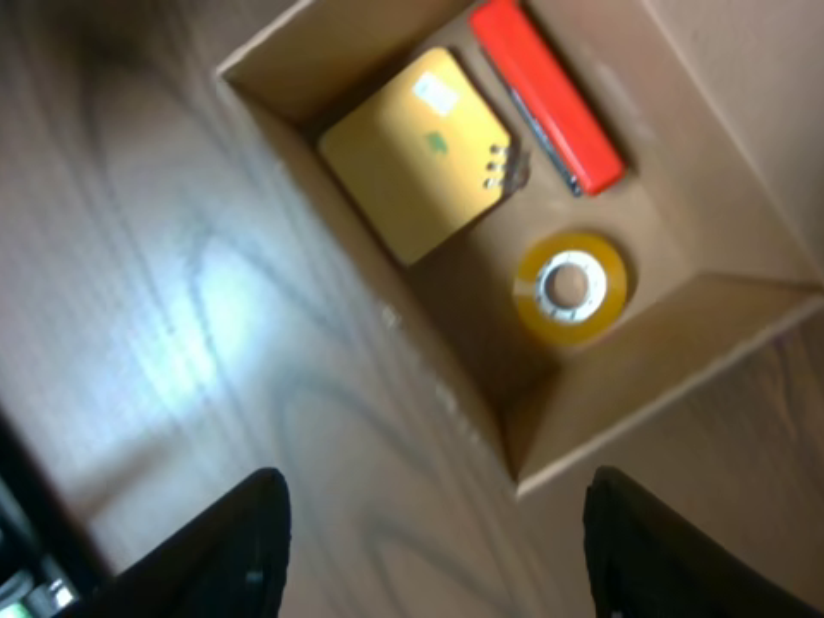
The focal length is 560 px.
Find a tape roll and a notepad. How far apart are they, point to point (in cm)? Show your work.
Tape roll: at (563, 320), depth ≈ 28.0 cm
Notepad: at (414, 151), depth ≈ 27.9 cm
Offset across the image ≈ 11.3 cm
Depth offset = 28.0 − 27.9 = 0.1 cm
Straight-line distance = √(offset across the image² + depth offset²) = √(11.3² + 0.1²) = 11.3 cm
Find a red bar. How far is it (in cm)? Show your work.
Location: (526, 62)
Opposite edges: (527, 108), (568, 81)
Span in pixels = √((568 − 527)² + (108 − 81)²) = 49 px
True span ≈ 2.2 cm
Distance from the camera = focal length × true span ÷ span in pixels = 560 × 2.2 ÷ 49 = 25.1 cm
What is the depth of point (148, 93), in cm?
29.6
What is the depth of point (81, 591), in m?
0.32
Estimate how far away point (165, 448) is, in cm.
32.0
